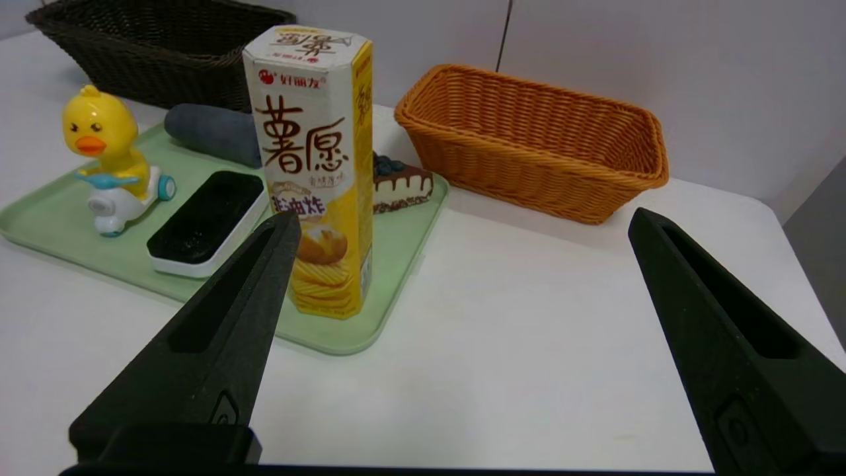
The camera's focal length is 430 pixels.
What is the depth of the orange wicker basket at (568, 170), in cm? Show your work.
Physical size ≈ 28.4 cm
Edges: (395, 112), (668, 178)
Size in the image = sqrt((668 - 395)^2 + (178 - 112)^2) = 281 px
Depth = focal length * physical size / size in the image = 430 * 28.4 / 281 = 43.5 cm
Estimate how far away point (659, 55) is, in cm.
50.6
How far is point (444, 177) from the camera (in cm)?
51.8
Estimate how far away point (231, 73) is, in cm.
51.5
